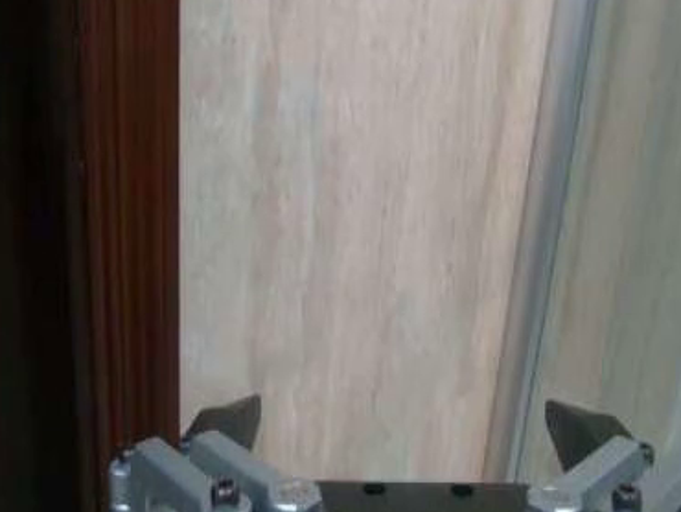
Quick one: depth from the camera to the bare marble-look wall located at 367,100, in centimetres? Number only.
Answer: 52.7
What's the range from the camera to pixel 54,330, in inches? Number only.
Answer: 18.4
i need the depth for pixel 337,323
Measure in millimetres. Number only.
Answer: 578
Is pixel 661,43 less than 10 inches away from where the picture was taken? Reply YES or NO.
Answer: NO
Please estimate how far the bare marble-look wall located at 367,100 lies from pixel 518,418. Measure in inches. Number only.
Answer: 16.2
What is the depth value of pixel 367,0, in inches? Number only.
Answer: 19.6
